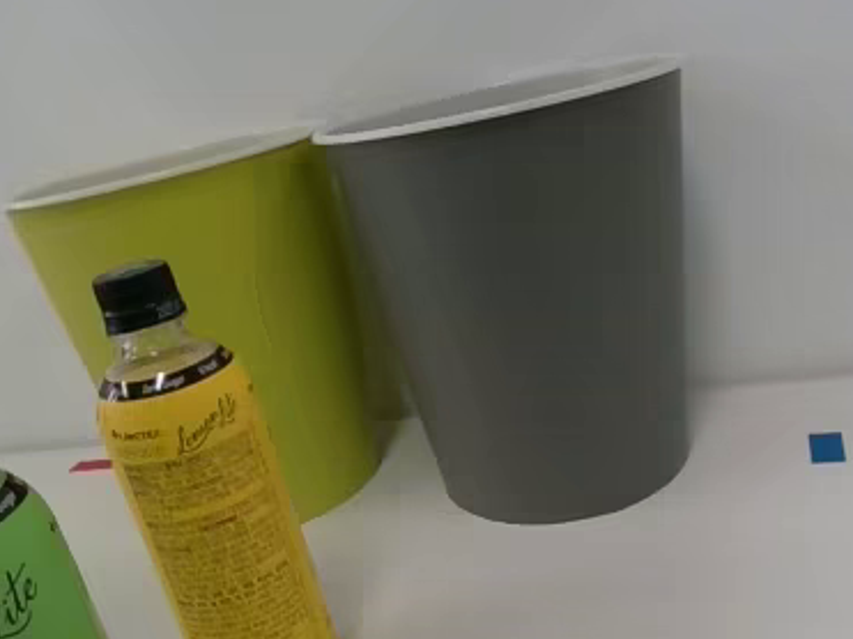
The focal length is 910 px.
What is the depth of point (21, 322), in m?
0.75
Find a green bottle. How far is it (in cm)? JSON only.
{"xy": [3, 612], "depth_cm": 26.3}
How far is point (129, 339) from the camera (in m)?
0.35
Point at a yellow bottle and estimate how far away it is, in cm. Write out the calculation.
Pixel: (187, 437)
Endpoints: (138, 519), (278, 468)
Apparent size = √((278 − 138)² + (519 − 468)²) = 149 px
True size ≈ 5.9 cm
Depth = focal length × true size / apparent size = 910 × 5.9 / 149 = 36.0 cm
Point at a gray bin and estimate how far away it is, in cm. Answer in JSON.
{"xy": [532, 279], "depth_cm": 44.7}
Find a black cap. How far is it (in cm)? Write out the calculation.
Pixel: (134, 295)
Endpoints: (101, 307), (176, 283)
Apparent size = √((176 − 101)² + (307 − 283)²) = 79 px
True size ≈ 2.9 cm
Depth = focal length × true size / apparent size = 910 × 2.9 / 79 = 33.4 cm
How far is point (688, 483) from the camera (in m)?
0.53
